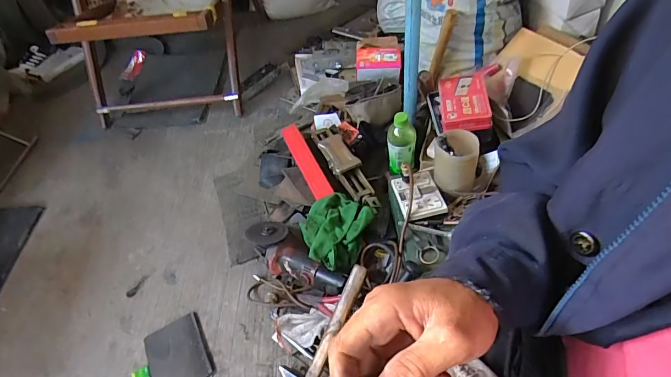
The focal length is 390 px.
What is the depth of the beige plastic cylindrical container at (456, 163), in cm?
79.8
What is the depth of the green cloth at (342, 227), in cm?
87.8
